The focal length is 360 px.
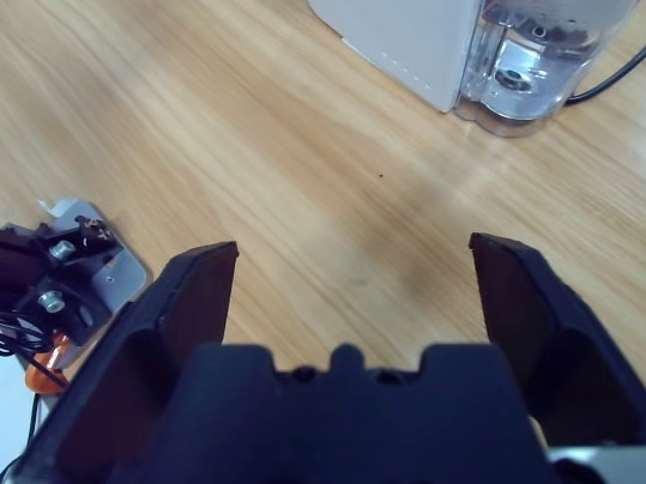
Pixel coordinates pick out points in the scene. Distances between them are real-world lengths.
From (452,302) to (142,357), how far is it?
0.23m

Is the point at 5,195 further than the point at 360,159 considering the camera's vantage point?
Yes

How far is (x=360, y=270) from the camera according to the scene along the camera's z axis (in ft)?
0.92

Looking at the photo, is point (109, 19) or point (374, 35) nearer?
point (374, 35)

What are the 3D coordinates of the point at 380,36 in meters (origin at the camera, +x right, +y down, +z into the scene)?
(0.046, -0.163, 0.289)

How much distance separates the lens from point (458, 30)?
22.1 cm

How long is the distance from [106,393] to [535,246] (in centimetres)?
27.8

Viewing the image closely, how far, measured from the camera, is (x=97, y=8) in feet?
1.36

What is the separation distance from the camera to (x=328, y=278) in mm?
282

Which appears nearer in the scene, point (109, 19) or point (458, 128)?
point (458, 128)

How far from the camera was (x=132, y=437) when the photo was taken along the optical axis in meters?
0.07

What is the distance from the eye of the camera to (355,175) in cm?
30.2

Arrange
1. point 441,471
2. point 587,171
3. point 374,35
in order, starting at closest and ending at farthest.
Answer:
point 441,471 < point 587,171 < point 374,35

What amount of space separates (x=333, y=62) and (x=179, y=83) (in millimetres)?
152

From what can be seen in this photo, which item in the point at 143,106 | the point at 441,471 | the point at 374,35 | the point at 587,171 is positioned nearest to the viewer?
the point at 441,471

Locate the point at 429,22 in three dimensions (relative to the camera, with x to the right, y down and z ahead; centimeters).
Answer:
(7.0, -14.4, 23.7)

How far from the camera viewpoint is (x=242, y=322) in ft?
0.94

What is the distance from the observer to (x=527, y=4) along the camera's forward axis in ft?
0.61

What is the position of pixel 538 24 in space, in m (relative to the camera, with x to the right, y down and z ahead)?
(0.117, -0.119, 0.191)

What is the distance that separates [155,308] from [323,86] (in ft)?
0.98

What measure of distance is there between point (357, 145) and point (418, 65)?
76 millimetres

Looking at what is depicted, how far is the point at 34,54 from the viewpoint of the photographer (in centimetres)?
41.5

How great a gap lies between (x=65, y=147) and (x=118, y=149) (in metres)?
0.06
